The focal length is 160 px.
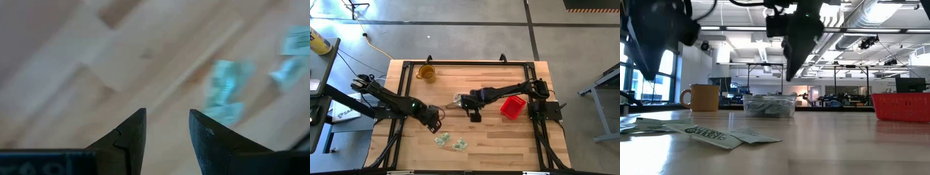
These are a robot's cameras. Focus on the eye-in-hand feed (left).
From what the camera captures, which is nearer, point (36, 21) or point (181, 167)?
point (36, 21)

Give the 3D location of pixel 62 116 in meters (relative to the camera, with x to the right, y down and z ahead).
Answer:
(-0.093, 0.029, 0.161)

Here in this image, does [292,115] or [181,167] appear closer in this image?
[181,167]

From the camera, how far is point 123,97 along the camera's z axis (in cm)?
17.1

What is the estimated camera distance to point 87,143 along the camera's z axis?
0.579 ft

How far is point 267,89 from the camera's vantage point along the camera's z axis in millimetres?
218

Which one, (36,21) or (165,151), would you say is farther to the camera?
(165,151)

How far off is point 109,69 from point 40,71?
6.1cm

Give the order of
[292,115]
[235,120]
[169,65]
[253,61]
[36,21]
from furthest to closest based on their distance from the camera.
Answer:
1. [292,115]
2. [235,120]
3. [253,61]
4. [169,65]
5. [36,21]

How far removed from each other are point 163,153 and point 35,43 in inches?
7.11

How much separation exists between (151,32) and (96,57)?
58 mm

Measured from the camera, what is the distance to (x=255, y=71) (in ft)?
0.668

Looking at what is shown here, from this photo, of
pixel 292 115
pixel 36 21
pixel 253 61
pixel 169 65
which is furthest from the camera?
pixel 292 115

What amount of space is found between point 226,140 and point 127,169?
41 mm

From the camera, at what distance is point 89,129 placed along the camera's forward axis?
17.3 cm

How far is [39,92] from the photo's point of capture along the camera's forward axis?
150 millimetres

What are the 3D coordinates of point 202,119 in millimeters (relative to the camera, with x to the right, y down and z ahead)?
(26, 17, 88)

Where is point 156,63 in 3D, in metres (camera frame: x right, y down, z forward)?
(0.001, -0.025, 0.169)

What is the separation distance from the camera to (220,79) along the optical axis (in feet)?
0.632

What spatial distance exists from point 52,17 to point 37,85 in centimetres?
6.3

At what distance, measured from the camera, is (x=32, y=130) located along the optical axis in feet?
0.520

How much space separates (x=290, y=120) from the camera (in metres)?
0.250

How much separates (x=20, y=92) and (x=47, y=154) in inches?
5.87
